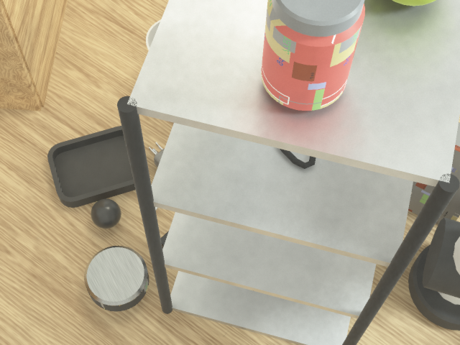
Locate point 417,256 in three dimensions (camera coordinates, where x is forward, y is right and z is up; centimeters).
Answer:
(101.4, 25.8, -11.6)

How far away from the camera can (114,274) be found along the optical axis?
991 mm

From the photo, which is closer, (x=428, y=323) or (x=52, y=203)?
(x=428, y=323)

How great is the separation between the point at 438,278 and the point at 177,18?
0.506 m

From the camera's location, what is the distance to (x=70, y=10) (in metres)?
1.243

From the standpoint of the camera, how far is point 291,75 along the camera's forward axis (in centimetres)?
51.3

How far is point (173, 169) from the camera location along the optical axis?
71.7cm

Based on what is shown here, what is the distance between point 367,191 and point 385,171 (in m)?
0.174

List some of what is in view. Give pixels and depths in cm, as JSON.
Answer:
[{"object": "tray", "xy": [91, 167], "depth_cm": 110.2}]

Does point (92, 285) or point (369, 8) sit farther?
point (92, 285)

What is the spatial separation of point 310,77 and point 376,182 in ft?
0.770

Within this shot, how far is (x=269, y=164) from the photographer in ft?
2.367

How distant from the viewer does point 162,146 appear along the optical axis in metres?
1.124

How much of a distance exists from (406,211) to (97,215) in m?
0.481

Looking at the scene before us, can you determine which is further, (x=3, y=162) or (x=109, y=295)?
(x=3, y=162)

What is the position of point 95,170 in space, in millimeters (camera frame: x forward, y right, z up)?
(1100, -201, 3)

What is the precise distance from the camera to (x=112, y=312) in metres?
1.003

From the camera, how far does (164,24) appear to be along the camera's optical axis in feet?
1.934
